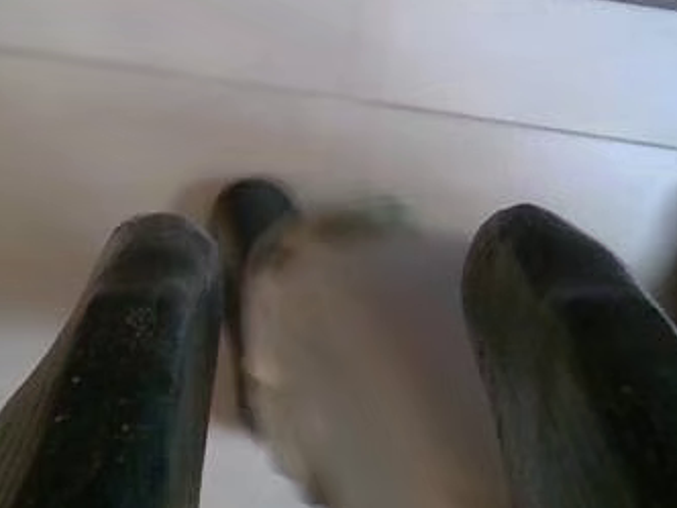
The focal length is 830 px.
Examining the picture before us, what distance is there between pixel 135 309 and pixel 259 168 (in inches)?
20.40

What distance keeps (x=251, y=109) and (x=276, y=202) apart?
0.069m

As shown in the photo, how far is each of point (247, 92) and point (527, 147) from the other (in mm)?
205

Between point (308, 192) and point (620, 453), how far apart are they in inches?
20.87

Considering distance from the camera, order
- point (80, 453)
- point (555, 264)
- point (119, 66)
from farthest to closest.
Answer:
1. point (119, 66)
2. point (555, 264)
3. point (80, 453)

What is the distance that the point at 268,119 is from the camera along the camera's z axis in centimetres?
57.7

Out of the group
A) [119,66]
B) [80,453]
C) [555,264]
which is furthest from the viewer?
[119,66]

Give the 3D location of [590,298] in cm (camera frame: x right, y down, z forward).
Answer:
(2.3, 0.4, 7.8)

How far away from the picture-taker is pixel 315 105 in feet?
1.904

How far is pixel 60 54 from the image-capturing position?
54.9 cm

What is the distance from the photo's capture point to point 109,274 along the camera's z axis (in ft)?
0.245

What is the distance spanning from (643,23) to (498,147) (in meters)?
0.137

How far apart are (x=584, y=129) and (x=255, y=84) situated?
9.41 inches

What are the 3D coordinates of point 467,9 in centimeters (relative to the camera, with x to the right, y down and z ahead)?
(9.1, -17.2, 58.3)

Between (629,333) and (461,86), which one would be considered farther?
(461,86)

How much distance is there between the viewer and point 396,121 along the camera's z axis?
592 millimetres

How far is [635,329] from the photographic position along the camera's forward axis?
2.91 inches

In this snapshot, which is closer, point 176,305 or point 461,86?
point 176,305

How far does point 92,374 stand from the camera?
65 millimetres

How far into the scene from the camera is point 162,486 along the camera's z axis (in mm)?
59

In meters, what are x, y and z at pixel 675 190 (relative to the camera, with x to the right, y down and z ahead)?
(0.248, -0.047, 0.627)

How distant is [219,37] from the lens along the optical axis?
0.560m
